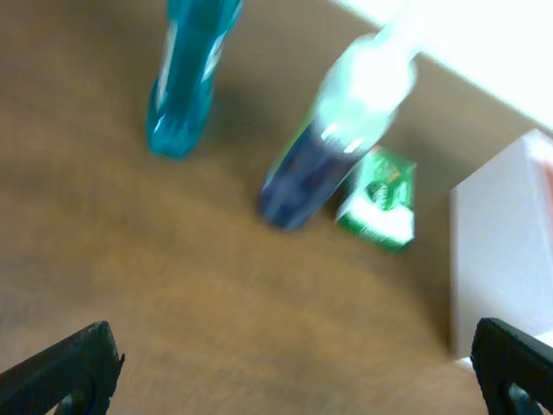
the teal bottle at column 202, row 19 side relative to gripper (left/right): Left
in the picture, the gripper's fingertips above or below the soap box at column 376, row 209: Below
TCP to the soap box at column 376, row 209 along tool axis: 187 mm
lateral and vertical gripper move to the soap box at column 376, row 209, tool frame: Right 58 mm / down 55 mm
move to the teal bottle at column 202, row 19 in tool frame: Left 48 mm / up 75 mm / forward 134 mm
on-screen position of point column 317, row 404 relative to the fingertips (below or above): Below
